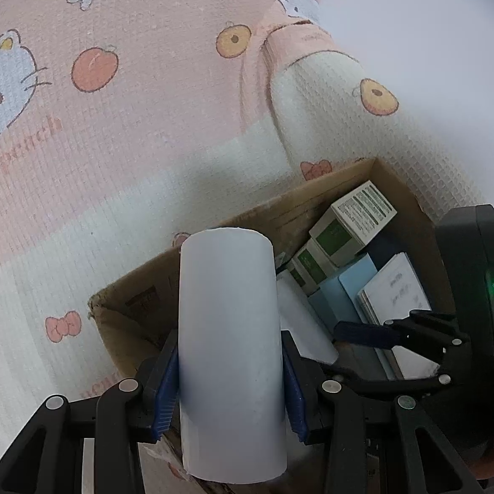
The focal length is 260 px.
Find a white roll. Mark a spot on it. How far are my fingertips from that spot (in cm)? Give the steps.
Where the fingertips would meet: pixel (235, 339), depth ≈ 13.1 cm
White roll: pixel (233, 432), depth ≈ 8.2 cm
Forward = object depth − fingertip depth = 8.2 − 13.1 = -4.9 cm
Right of the fingertips ≈ -0.1 cm
Down from the fingertips ≈ 2.4 cm
Straight-line distance = √(forward² + right² + down²) = √((-4.9)² + (-0.1)² + 2.4²) = 5.5 cm
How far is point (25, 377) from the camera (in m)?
0.25
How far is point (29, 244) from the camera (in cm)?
30.7
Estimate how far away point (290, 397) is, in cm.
8.6
